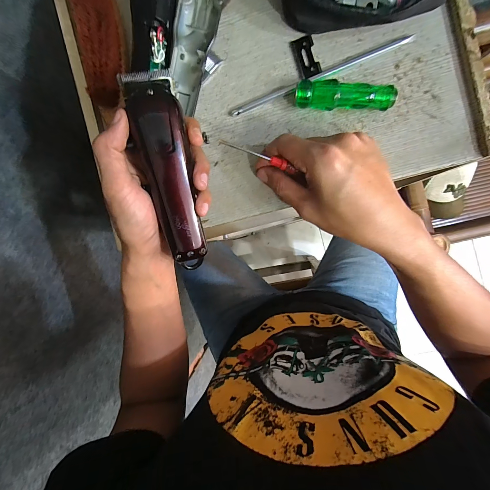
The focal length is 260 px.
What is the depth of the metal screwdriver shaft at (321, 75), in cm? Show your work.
Opposite edges: (230, 114), (413, 35)
Real size ≈ 20.6 cm
Size in the image = sqrt((413 - 230)^2 + (114 - 35)^2) = 199 px
Distance = focal length * real size / size in the image = 260 * 20.6 / 199 = 26.9 cm
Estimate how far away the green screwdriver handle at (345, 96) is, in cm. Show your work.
Opposite edges: (294, 94), (397, 95)
Real size ≈ 10.2 cm
Size in the image = sqrt((397 - 294)^2 + (95 - 94)^2) = 103 px
Distance = focal length * real size / size in the image = 260 * 10.2 / 103 = 25.7 cm
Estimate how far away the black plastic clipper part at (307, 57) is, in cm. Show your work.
Opposite edges: (299, 38), (312, 77)
Real size ≈ 4.3 cm
Size in the image = sqrt((312 - 299)^2 + (77 - 38)^2) = 41 px
Distance = focal length * real size / size in the image = 260 * 4.3 / 41 = 27.3 cm
